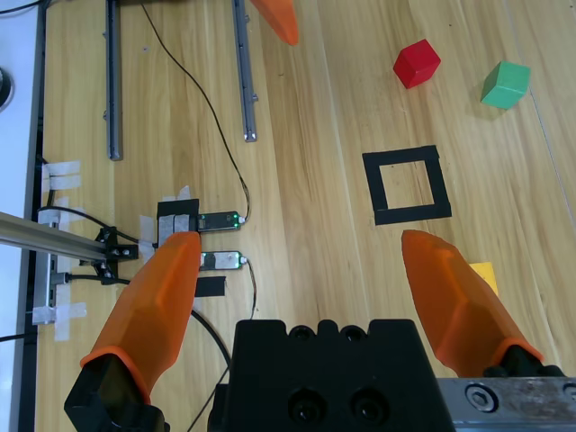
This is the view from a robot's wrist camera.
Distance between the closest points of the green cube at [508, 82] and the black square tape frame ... 3.7 inches
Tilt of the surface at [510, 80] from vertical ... 90 degrees
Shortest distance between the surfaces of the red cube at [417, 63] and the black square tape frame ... 3.4 inches
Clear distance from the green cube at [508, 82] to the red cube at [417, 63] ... 2.8 inches
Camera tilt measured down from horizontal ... 76 degrees
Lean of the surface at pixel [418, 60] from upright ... 89 degrees
